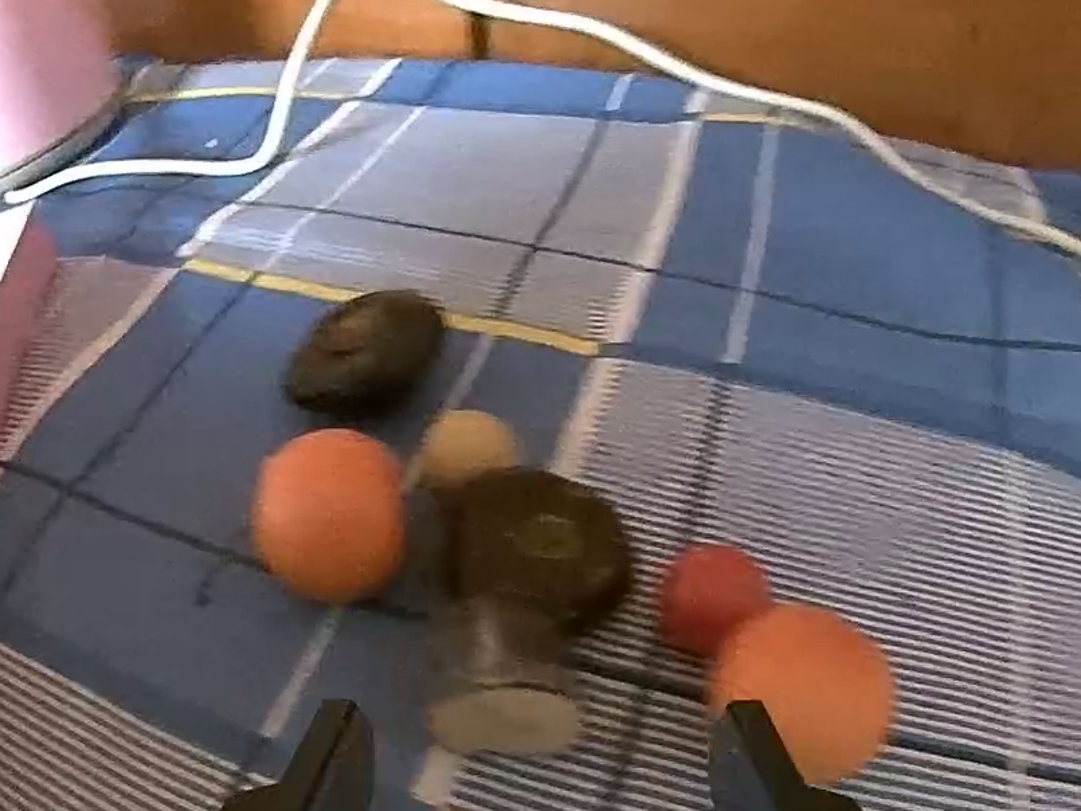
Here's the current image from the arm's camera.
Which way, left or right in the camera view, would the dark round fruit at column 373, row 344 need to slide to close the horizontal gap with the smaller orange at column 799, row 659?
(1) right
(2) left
1
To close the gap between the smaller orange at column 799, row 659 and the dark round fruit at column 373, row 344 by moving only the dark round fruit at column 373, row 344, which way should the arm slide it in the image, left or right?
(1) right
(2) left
1
